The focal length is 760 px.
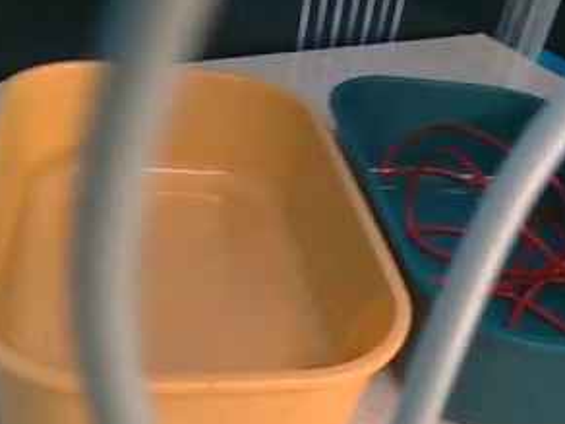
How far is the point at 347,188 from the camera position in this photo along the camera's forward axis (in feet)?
1.145

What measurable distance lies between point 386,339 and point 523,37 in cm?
62.5

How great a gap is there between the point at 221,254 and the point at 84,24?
246 mm

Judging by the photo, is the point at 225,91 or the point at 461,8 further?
the point at 461,8

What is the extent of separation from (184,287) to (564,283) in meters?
0.213

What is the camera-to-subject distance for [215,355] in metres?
0.333

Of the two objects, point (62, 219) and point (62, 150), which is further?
point (62, 150)

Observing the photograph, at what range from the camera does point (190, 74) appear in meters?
0.432

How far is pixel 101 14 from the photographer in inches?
21.99

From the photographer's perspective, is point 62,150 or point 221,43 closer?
point 62,150

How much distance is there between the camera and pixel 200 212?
16.84 inches

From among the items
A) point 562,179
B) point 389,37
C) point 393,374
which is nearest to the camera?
point 393,374

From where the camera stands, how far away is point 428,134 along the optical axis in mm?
493

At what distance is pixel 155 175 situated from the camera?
448mm

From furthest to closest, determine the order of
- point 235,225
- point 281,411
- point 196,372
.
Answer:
point 235,225
point 196,372
point 281,411

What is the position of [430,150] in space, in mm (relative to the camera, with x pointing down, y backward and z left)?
(-40, -499, -97)

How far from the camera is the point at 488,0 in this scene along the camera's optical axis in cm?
79.4

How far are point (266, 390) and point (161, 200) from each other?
213 mm

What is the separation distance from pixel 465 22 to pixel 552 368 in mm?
568

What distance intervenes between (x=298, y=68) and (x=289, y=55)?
2.5cm

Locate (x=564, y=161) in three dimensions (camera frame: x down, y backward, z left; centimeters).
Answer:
(-3.1, -46.9, -17.4)

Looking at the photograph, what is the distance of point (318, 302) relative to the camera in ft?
1.206

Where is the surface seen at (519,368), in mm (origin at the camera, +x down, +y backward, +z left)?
(61, -287, -93)
